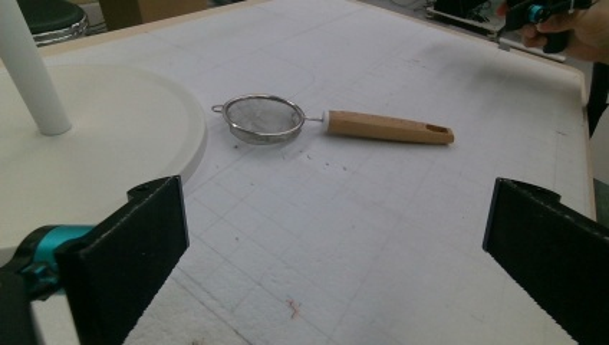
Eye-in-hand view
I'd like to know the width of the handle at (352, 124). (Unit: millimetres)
21 mm
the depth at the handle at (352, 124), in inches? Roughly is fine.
11 in
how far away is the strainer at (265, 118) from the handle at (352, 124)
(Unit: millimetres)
81 mm
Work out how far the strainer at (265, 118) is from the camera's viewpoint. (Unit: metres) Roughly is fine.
0.29 m
